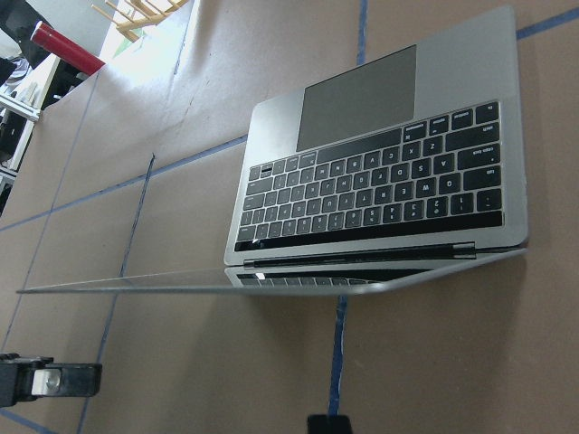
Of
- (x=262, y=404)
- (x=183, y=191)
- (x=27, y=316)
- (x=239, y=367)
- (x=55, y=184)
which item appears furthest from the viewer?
(x=55, y=184)

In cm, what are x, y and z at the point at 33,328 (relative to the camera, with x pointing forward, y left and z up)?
(76.0, 46.8, -20.6)

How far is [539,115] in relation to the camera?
305mm

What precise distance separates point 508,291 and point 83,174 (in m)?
0.850

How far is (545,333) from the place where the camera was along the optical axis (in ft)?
0.838

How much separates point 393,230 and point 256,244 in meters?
0.159

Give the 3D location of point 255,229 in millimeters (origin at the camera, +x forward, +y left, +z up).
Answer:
(453, 38, -15)

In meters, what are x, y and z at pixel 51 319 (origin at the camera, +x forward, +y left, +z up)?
(0.726, 0.416, -0.181)

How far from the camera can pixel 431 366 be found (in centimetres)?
29.2

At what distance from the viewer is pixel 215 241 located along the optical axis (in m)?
0.502

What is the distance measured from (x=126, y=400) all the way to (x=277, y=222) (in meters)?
0.293

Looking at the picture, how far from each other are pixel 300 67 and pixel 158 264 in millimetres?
319

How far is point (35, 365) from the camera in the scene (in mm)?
282

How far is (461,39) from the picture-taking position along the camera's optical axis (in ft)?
1.203

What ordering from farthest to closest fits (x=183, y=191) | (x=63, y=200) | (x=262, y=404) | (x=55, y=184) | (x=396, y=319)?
(x=55, y=184), (x=63, y=200), (x=183, y=191), (x=262, y=404), (x=396, y=319)

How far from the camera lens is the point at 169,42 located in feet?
2.724

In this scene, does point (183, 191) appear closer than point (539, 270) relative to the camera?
No

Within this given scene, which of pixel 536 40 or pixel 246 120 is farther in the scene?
pixel 246 120

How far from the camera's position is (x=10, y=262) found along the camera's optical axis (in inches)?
38.95

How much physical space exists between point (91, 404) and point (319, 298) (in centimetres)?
38.0

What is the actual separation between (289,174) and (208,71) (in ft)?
1.060

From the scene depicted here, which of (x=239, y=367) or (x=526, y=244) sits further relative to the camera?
(x=239, y=367)

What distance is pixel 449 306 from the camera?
0.299m
